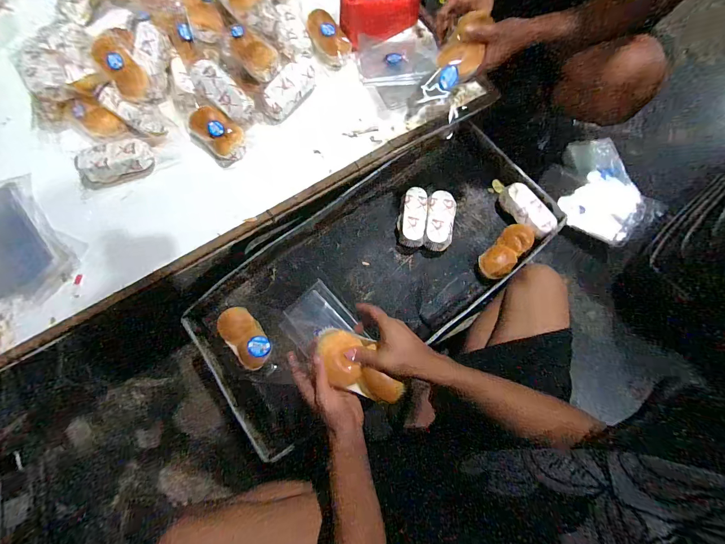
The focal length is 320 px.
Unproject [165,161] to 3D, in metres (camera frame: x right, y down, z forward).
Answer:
(-0.428, -0.241, 0.690)

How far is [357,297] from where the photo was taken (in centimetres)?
71.7

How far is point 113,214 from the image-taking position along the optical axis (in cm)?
65.3

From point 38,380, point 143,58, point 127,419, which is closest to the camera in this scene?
point 38,380

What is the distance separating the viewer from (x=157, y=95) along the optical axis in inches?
27.19

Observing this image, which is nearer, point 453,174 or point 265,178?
point 265,178

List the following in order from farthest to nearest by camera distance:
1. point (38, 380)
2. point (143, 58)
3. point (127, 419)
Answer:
point (127, 419) → point (143, 58) → point (38, 380)

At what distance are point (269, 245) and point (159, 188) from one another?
0.825ft

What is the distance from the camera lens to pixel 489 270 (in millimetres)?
693

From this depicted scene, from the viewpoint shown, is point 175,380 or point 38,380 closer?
point 38,380

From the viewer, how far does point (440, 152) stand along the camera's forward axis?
0.772 m

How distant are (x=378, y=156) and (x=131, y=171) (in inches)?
20.29

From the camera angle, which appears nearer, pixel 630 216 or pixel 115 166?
pixel 115 166

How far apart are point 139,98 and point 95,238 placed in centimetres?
30.9

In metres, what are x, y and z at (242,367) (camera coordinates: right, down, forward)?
(-0.255, 0.203, 0.676)

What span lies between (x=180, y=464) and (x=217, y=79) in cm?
92.8

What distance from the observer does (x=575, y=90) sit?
0.710 metres

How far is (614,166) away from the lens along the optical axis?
86.1cm

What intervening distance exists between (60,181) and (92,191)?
7.7 centimetres

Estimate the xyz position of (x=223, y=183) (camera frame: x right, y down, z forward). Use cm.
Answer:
(-29.8, -19.1, 68.4)

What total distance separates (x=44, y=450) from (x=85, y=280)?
39.9cm

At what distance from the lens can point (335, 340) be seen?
43.9cm

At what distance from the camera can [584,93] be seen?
2.268 feet
